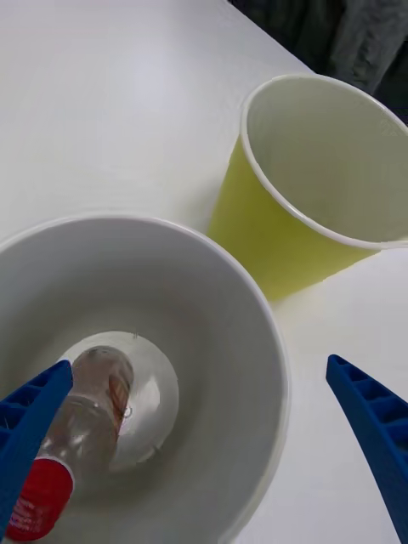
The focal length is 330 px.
The distance between the lens and pixel (114,125) is 56.9 centimeters.
From the lens, pixel (323,467) is about 41.4 centimeters away.
The camera's distance to pixel (204,189) comes out to 55.2 centimeters.
Of pixel (315,470) and pixel (353,49), the more remote from the camera is pixel (353,49).
The z-distance from the camera to pixel (199,8) is 78.9 centimeters.
Pixel (206,53) is at a depth of 71.6 centimeters.
The direct distance between pixel (315,470) and pixel (204,189) works out to 43.0 centimeters.
